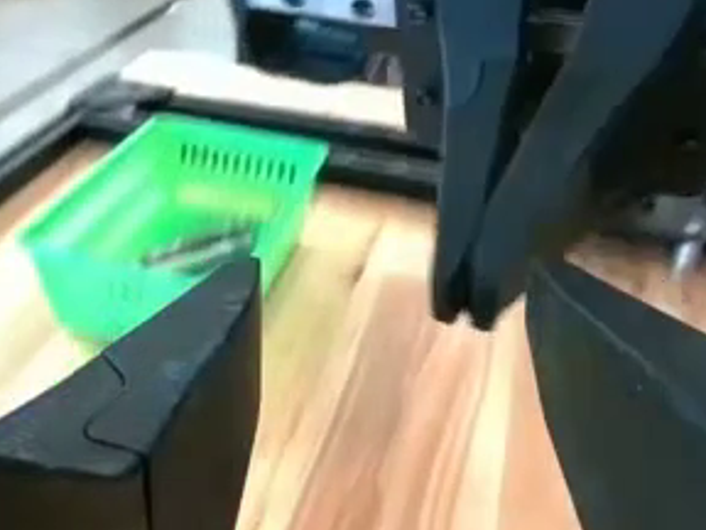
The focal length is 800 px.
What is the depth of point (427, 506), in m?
0.316
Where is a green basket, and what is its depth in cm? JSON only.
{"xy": [194, 175], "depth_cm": 49.7}
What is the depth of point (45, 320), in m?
0.404
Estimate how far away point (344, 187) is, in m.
0.543
